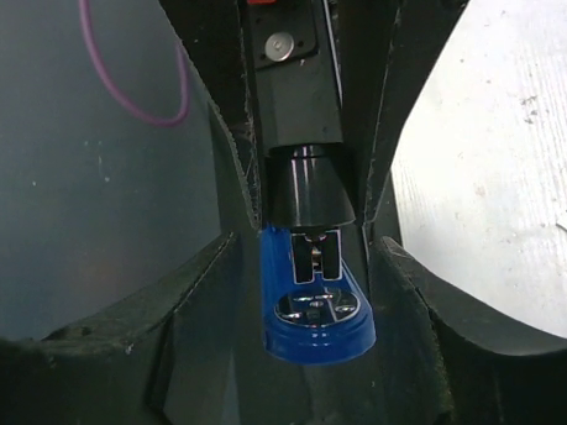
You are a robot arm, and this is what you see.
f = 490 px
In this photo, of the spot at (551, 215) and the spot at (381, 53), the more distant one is the spot at (551, 215).
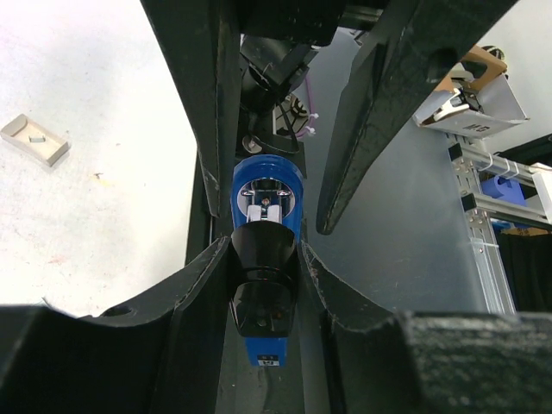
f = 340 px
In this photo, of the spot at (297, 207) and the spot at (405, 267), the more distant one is the spot at (405, 267).
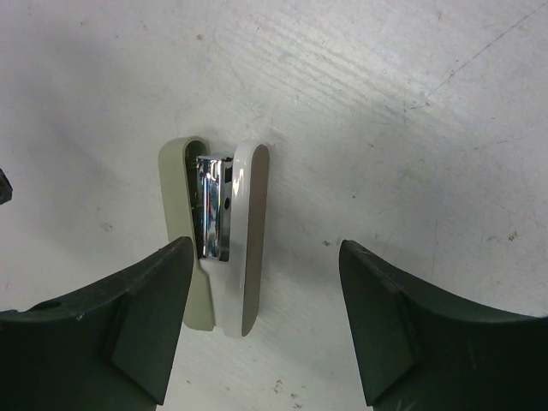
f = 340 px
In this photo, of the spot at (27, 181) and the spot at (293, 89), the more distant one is the spot at (27, 181).
